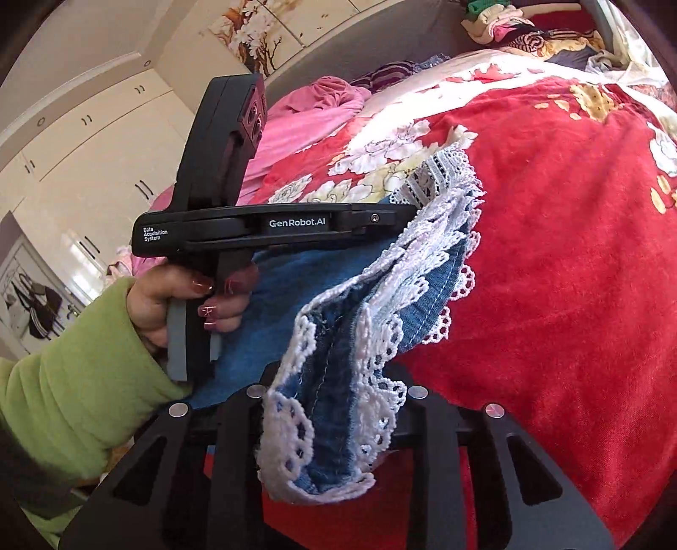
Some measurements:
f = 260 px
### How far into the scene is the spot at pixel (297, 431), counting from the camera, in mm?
61 millimeters.

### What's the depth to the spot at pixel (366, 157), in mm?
344 millimeters.

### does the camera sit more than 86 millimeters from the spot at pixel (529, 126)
Yes.

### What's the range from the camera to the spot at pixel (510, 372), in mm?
79 millimeters.

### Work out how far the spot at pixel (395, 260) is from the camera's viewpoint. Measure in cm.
10.4 centimeters.

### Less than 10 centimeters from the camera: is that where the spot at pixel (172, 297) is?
No.

